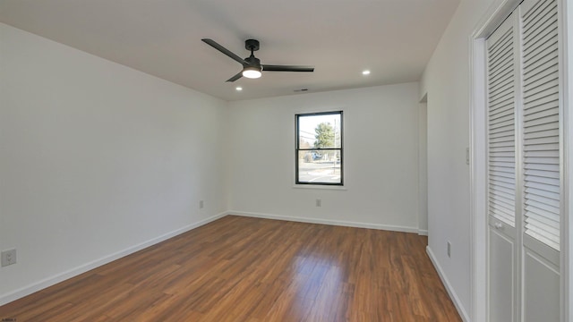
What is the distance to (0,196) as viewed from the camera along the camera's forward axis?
2.13 m

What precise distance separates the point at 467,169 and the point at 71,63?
3.95 m

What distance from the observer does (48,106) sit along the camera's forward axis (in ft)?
8.04

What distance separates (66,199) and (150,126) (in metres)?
1.39

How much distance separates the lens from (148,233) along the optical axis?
11.5 feet

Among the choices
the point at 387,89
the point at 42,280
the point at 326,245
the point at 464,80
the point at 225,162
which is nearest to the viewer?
the point at 464,80

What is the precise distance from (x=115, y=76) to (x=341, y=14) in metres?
2.83

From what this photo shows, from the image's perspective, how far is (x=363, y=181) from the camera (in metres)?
4.30

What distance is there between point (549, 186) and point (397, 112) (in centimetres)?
328

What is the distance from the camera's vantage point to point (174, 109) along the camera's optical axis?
3947 mm

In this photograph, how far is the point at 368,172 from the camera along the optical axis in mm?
4270

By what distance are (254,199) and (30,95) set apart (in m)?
3.63

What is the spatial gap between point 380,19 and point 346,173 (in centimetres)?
274

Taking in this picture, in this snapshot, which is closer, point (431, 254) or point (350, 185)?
point (431, 254)

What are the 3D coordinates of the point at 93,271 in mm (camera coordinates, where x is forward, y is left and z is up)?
(2730, 2187, -1253)

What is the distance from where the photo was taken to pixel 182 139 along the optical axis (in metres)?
4.11

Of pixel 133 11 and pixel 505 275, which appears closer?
pixel 505 275

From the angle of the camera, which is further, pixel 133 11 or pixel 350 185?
pixel 350 185

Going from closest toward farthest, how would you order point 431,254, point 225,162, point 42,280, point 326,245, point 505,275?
1. point 505,275
2. point 42,280
3. point 431,254
4. point 326,245
5. point 225,162

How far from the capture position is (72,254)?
8.61ft

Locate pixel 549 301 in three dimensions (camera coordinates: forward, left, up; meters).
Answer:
(1.05, -1.14, -0.61)

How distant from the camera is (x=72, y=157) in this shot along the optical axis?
104 inches

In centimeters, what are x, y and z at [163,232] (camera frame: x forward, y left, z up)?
(375, 191, -111)
